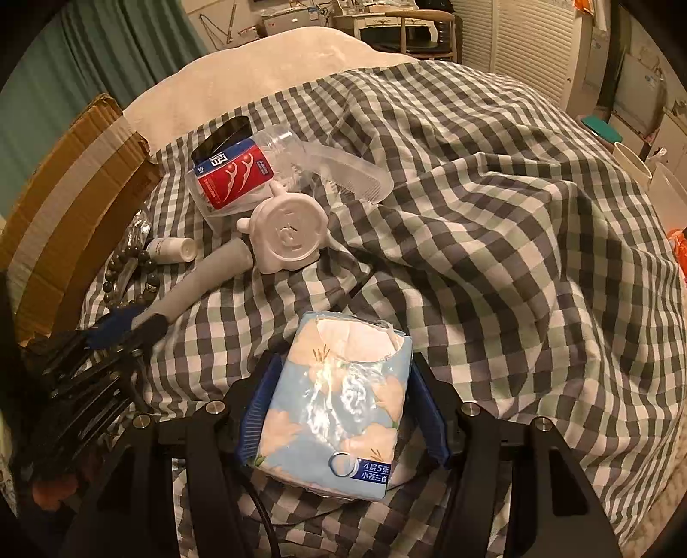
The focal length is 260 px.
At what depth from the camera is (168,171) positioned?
0.258 m

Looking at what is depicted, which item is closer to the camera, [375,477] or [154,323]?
[375,477]

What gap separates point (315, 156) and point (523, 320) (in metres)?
0.188

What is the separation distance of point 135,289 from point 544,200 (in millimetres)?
305

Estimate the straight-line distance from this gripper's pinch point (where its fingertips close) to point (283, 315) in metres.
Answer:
0.044

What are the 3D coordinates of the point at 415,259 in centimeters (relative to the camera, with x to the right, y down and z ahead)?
(3.5, -1.4, 12.6)

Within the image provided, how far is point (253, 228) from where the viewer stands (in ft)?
0.479

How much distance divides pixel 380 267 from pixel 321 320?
51 millimetres

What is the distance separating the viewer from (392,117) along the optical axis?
6.94 inches

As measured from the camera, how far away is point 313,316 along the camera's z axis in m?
0.108

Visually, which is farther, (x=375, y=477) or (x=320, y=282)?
(x=320, y=282)

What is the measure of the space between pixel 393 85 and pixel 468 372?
0.290 meters

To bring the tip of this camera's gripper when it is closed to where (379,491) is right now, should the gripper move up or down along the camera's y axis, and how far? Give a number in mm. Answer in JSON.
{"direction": "down", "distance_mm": 33}

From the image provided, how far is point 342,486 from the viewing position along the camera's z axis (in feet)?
0.232

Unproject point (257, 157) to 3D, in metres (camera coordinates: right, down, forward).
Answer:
(-0.060, -0.092, 0.164)

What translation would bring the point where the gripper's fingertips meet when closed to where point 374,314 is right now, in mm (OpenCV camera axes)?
(14, -23, 3)

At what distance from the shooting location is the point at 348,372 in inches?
3.72

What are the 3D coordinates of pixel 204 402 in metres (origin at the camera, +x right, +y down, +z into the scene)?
(-0.082, 0.068, 0.129)

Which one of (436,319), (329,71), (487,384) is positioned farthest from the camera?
(329,71)

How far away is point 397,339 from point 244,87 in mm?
434

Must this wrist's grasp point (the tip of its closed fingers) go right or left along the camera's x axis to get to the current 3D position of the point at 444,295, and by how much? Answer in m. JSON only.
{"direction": "right", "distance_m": 0.049}

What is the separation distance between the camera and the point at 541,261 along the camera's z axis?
0.088 m

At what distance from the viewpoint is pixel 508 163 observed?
137 mm

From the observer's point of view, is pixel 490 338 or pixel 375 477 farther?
pixel 490 338

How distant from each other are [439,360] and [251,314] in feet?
0.367

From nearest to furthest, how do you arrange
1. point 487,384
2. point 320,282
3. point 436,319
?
point 487,384 → point 436,319 → point 320,282

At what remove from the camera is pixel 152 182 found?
0.242 meters
